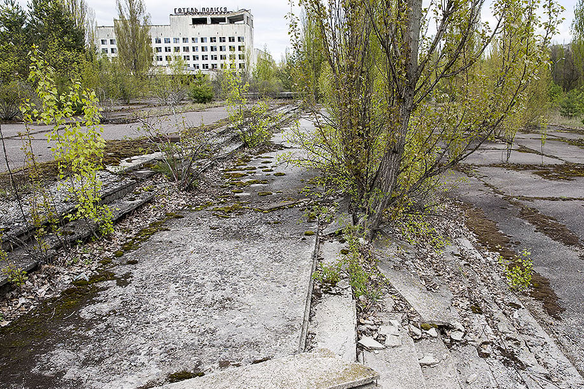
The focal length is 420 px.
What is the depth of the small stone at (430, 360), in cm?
225.0
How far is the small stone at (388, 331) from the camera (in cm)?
244.5
